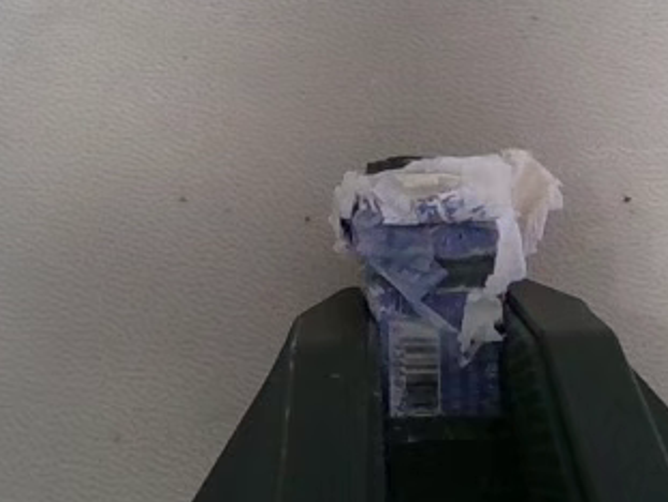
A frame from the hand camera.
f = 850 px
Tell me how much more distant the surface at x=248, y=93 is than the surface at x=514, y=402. 29 millimeters
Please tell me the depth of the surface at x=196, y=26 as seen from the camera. 111 millimeters
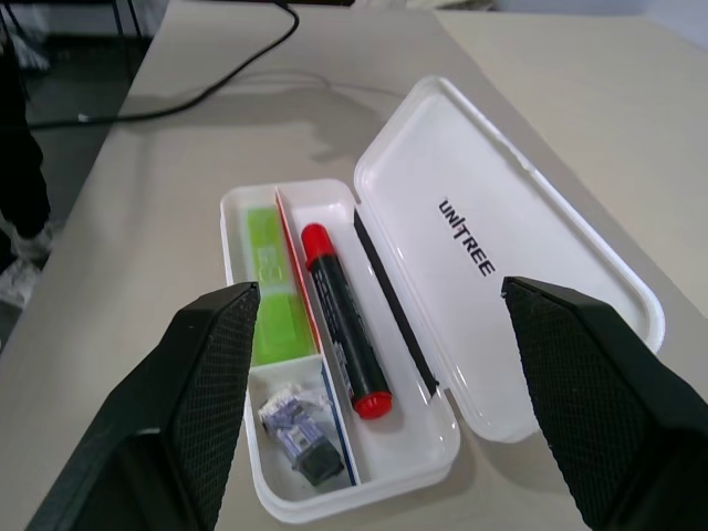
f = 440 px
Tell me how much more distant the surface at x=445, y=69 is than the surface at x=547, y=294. 397 millimeters
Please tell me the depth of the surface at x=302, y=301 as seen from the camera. 228 millimeters
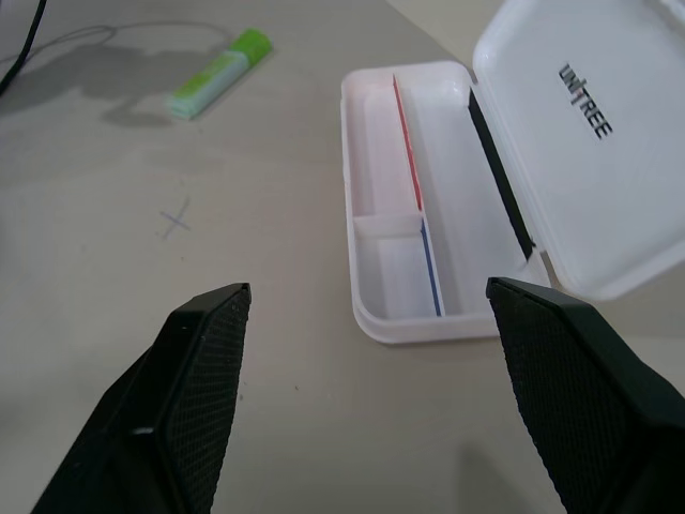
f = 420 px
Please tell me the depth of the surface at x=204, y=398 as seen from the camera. 70 millimeters
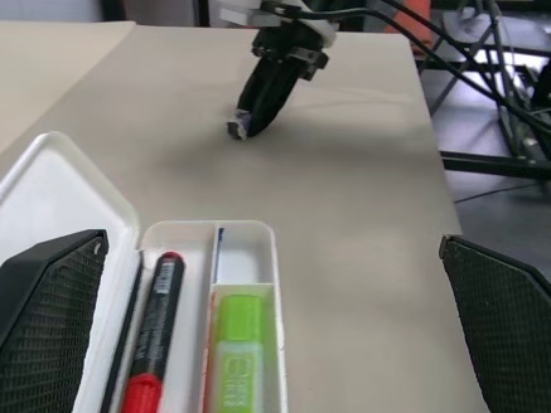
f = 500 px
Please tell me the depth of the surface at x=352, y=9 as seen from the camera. 396 millimeters
